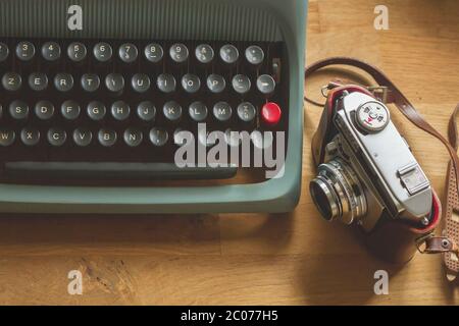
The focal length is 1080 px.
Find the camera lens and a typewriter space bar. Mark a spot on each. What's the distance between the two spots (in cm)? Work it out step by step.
Camera lens: at (338, 192), depth: about 76.3 cm
Typewriter space bar: at (112, 171), depth: about 79.0 cm
Difference across the image: about 16.2 cm
Depth difference = 79.0 - 76.3 = 2.7 cm
Distance = sqrt(difference across the image^2 + depth difference^2) = sqrt(16.2^2 + 2.7^2) = 16.4 cm
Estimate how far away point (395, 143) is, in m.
0.743
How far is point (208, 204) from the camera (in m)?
0.790
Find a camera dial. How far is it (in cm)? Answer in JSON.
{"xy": [372, 116], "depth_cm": 74.5}
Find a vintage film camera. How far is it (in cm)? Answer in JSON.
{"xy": [371, 175], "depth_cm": 74.6}
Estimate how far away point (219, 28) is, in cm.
81.1
